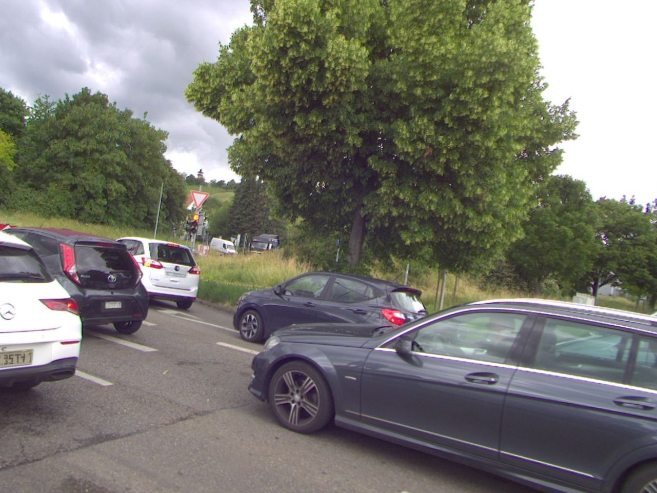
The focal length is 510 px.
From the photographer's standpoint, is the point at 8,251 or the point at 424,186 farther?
the point at 424,186

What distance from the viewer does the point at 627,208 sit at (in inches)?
1860

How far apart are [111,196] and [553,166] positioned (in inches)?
2173

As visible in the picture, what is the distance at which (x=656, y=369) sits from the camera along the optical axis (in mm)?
4641

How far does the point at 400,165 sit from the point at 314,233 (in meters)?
4.29

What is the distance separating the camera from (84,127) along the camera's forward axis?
191 ft

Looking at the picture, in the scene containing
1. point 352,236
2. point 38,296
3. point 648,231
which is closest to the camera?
point 38,296

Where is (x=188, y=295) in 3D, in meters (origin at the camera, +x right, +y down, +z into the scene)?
(-3.51, 1.18, 12.38)

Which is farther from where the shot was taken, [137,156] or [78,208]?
[137,156]

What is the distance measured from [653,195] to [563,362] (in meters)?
52.9

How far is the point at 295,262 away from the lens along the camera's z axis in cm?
2783

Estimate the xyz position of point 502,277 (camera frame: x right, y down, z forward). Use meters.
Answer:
(12.77, 2.22, 39.11)

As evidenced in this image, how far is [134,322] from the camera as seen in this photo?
24.5ft

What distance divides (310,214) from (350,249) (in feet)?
7.21

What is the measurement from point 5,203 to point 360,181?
174ft

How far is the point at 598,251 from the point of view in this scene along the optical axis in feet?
124

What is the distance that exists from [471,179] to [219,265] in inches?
789

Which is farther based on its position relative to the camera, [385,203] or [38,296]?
[385,203]

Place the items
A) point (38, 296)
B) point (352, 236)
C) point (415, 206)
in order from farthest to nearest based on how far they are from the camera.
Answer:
point (352, 236)
point (415, 206)
point (38, 296)

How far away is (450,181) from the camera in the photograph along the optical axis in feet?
38.7

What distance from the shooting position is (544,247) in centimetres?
3600

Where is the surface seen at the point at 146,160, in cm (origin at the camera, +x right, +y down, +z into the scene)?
(-2370, -1085, 6412)

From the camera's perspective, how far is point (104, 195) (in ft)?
197
